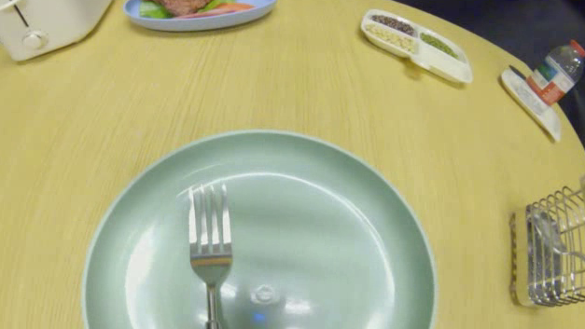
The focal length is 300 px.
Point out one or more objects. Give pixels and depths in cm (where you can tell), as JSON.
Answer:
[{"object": "green plate", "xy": [360, 203], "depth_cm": 19.6}, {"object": "wire cutlery holder", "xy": [557, 255]}, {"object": "toaster", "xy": [45, 3]}, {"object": "fork", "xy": [211, 243], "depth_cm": 16.1}, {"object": "table", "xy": [14, 177], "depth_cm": 17.8}]

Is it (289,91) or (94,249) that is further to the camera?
(289,91)

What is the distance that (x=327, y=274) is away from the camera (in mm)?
169

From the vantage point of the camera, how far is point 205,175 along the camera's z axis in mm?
189

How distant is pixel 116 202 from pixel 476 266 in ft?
0.875

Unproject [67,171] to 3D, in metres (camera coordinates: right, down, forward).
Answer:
(-0.172, -0.005, 0.189)

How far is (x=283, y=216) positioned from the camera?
0.613ft

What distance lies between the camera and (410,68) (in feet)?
1.140

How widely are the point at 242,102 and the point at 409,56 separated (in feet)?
0.780

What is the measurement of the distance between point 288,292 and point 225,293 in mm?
37

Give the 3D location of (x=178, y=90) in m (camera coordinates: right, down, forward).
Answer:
(-0.098, -0.082, 0.256)

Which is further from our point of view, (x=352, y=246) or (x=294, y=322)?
(x=352, y=246)

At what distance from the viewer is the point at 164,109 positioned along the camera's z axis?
0.240 meters

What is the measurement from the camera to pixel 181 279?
151 mm

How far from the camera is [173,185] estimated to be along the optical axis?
17.8 cm

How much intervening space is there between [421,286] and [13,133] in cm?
38.4

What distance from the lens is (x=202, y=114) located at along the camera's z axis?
241 millimetres

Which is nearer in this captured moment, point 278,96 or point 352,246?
point 352,246
